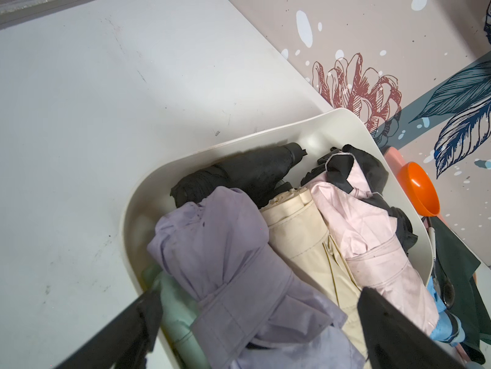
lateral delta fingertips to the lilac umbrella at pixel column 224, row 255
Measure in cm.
About 2.1 cm left, I think.
